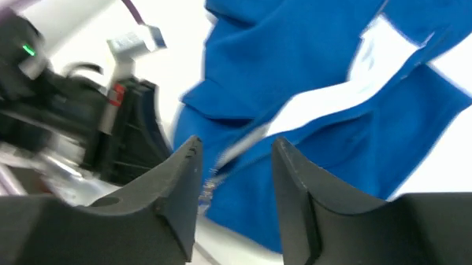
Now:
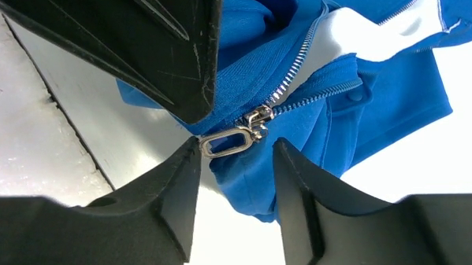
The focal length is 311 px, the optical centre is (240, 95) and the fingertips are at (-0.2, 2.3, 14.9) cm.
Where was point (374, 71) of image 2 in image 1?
[367, 110]
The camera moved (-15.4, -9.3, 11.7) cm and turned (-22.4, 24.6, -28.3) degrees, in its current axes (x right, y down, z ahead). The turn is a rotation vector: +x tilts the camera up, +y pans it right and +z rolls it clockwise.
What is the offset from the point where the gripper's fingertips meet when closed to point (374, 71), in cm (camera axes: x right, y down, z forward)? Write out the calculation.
In image 1: (367, 110)
Lens distortion: small
With the camera's turn undone = (367, 110) rotated by (22.4, -24.6, 28.3) degrees = (241, 16)
Disparity in x = 241 - 374 = -133 px
Pixels from centre = 241 - 240 = 1 px
Depth = (focal length * move right - pixels from centre * move ahead) / disparity = (311 * (-15.4) - 1 * 11.7) / (-133) = (-4789.4 - 11.7) / (-133) = -4801.1 / (-133) = 36.1 cm
Right of the camera ≈ 15.7 cm
Down from the camera ≈ -2.9 cm
Offset = (right, down, depth) - fingertips = (15.7, -2.9, 36.1) - (-0.2, 2.3, 14.9) = (15.9, -5.2, 21.2) cm
If I closed now, would that point be between the fingertips? no
